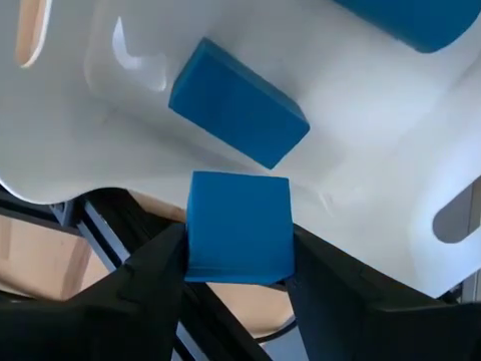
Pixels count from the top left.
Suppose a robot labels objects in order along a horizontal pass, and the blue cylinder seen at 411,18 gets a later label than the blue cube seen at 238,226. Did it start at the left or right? Left.
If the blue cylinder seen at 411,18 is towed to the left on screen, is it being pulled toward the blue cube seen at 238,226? Yes.
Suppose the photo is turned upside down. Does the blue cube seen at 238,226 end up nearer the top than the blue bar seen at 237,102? Yes.
